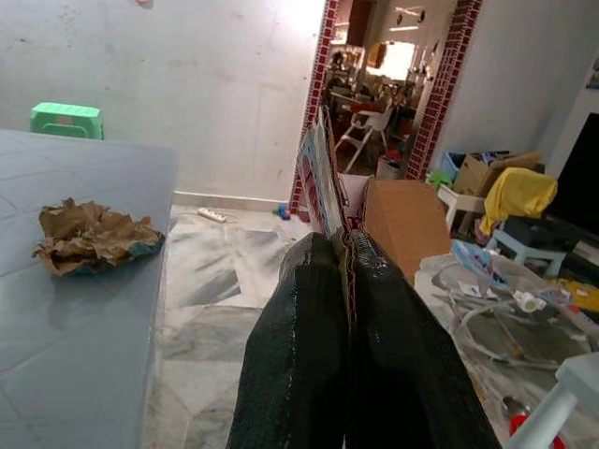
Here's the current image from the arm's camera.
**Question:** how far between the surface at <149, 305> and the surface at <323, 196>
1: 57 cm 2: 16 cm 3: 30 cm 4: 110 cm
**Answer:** 3

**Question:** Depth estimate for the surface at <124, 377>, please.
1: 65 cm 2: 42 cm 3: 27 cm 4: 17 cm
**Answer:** 3

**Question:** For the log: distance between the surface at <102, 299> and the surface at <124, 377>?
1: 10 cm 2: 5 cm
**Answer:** 1

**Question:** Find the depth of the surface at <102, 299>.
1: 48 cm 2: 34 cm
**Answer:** 2

